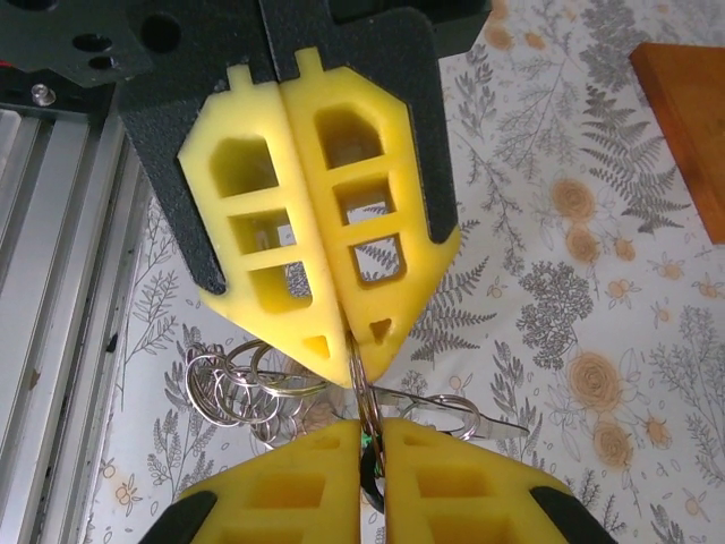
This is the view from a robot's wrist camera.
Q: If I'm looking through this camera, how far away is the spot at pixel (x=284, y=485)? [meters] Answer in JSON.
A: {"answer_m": 0.072}
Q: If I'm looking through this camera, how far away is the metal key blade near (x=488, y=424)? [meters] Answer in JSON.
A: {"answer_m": 0.281}
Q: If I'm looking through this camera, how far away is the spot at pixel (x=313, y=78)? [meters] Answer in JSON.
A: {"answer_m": 0.073}
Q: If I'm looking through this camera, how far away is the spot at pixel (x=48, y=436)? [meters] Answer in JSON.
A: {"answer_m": 0.232}
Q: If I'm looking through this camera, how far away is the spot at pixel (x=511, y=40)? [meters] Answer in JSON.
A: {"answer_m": 0.418}
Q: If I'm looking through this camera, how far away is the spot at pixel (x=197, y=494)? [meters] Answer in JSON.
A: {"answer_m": 0.063}
